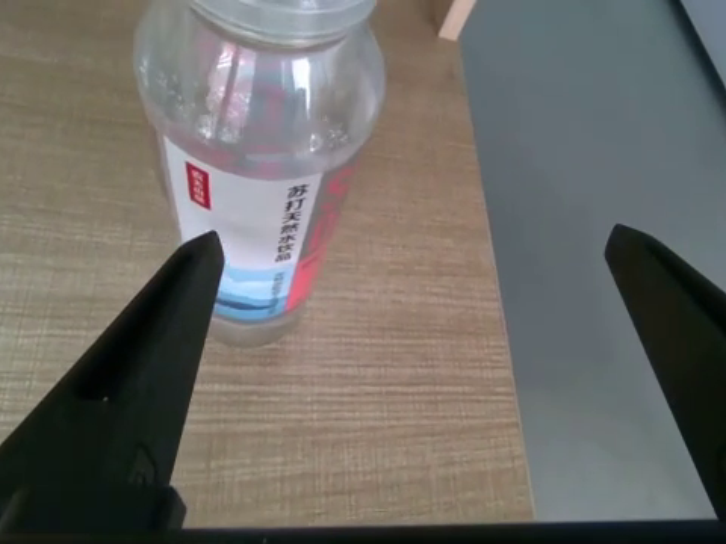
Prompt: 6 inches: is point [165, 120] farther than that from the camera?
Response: No.

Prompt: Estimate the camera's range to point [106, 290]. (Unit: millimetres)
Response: Approximately 232 millimetres.

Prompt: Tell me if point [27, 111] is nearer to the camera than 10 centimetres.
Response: No.

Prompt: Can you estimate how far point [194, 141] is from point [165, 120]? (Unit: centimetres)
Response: Around 0.8 centimetres.

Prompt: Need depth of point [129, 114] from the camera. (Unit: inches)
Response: It's roughly 10.7 inches from the lens.

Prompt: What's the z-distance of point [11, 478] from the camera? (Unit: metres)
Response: Roughly 0.061 metres.

